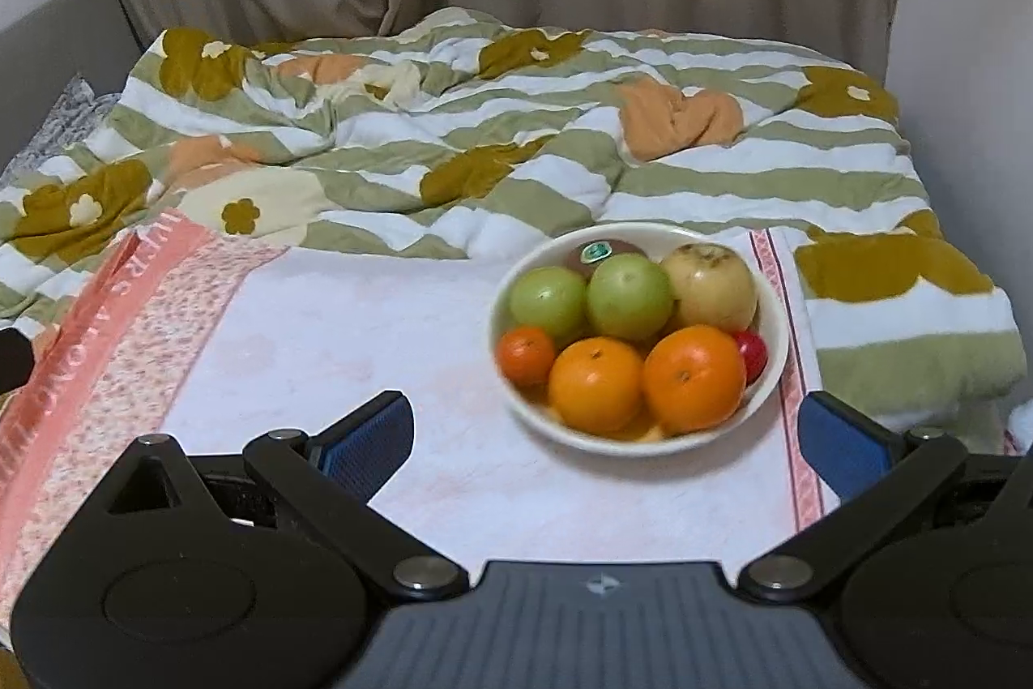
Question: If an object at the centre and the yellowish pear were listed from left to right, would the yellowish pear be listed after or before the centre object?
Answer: after

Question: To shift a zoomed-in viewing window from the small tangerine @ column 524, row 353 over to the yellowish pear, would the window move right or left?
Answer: right

